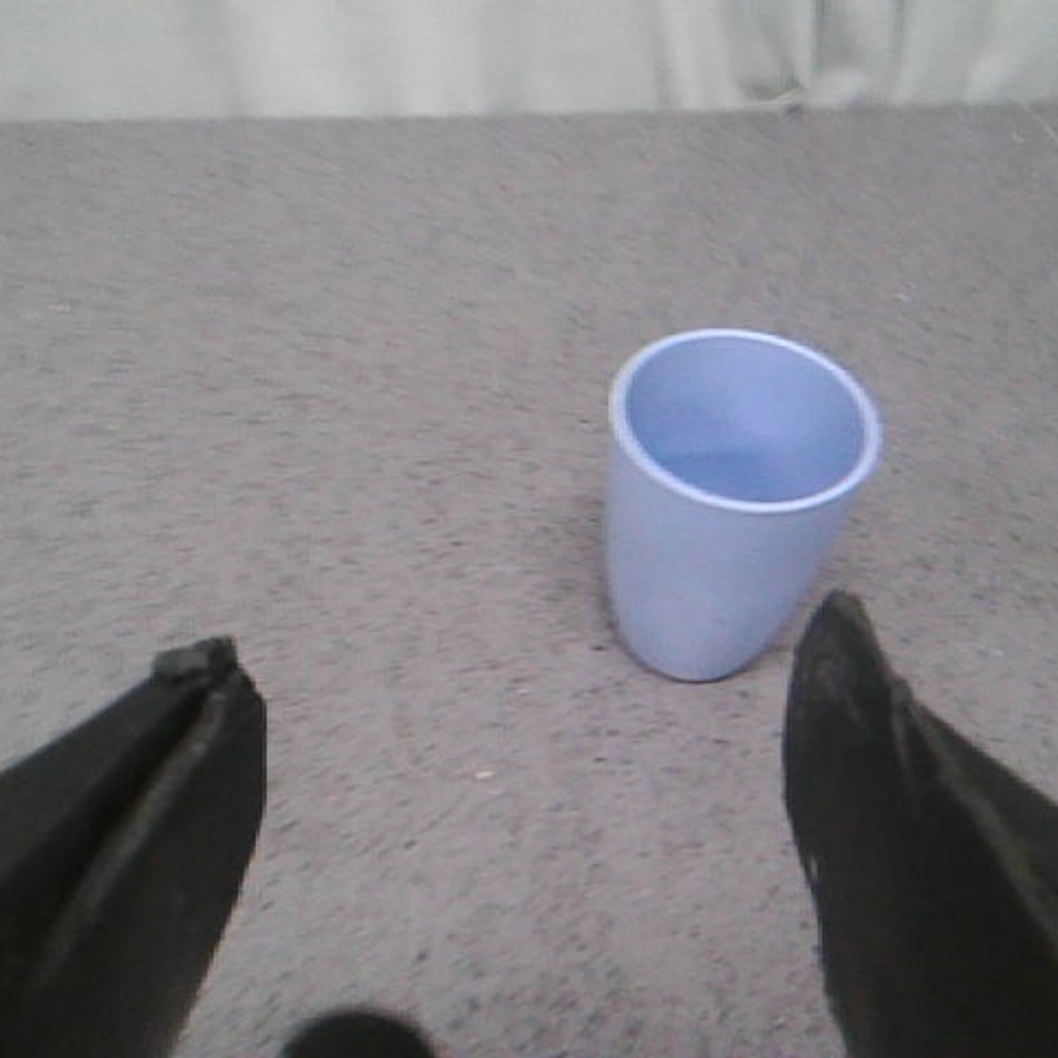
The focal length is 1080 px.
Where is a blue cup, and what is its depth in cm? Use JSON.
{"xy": [748, 439], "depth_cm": 36.9}
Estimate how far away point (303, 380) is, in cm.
47.7
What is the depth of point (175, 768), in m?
0.091
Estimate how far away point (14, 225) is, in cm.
54.5
